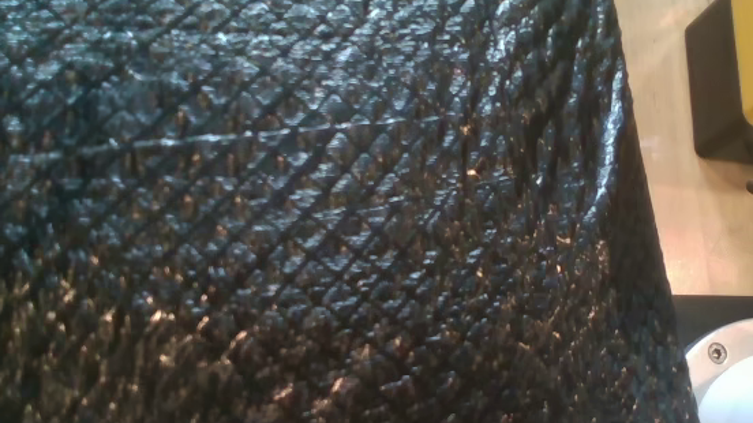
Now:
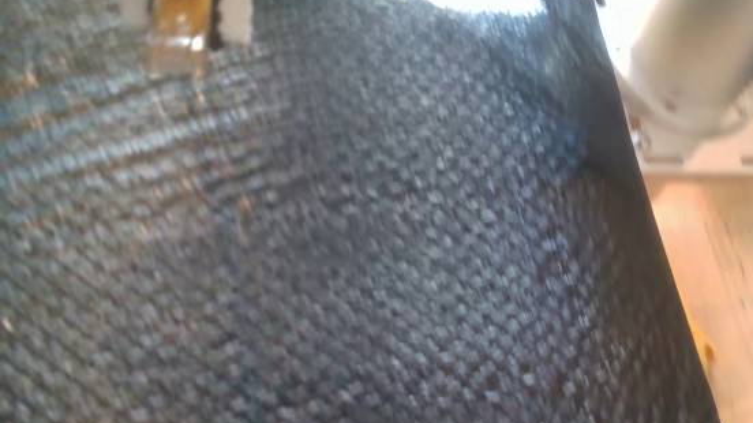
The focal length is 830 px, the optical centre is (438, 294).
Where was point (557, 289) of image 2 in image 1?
out of view
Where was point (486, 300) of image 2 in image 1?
out of view
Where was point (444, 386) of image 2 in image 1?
out of view
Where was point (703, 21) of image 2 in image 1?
out of view
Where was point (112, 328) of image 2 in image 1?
out of view
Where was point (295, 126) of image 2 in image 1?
out of view
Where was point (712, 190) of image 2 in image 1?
out of view
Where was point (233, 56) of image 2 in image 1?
out of view
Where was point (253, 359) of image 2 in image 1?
out of view
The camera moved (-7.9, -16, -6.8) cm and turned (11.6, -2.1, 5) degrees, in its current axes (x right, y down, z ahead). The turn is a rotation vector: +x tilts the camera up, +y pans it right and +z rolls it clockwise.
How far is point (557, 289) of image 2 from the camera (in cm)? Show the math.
Match in image 1: out of view, so can't triangulate
Depth by eye ~ 40.8 cm
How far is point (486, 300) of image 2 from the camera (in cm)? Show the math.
Match in image 1: out of view, so can't triangulate
Depth by eye ~ 39.4 cm
